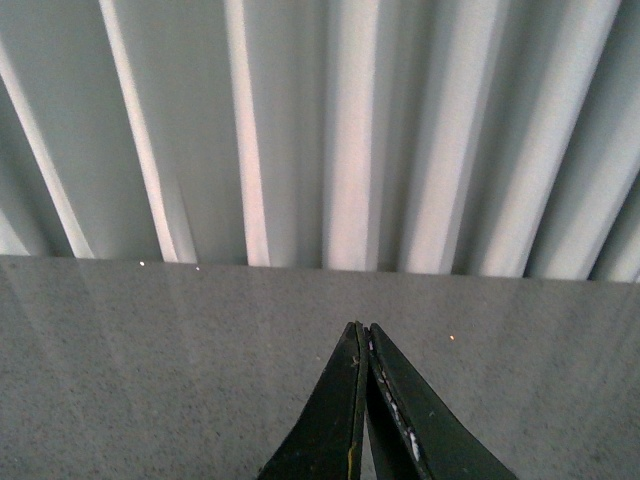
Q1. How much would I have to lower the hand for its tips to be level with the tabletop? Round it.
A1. 0.25 m

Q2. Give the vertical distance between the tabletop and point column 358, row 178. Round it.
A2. 0.15 m

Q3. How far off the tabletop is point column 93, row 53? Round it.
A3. 0.28 m

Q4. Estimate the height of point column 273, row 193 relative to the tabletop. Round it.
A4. 0.12 m

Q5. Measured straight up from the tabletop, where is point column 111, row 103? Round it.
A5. 0.23 m

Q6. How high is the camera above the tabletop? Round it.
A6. 0.32 m

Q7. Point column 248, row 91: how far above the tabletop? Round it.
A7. 0.25 m

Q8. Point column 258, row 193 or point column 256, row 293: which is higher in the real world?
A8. point column 258, row 193

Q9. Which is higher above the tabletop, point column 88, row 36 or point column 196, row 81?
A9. point column 88, row 36

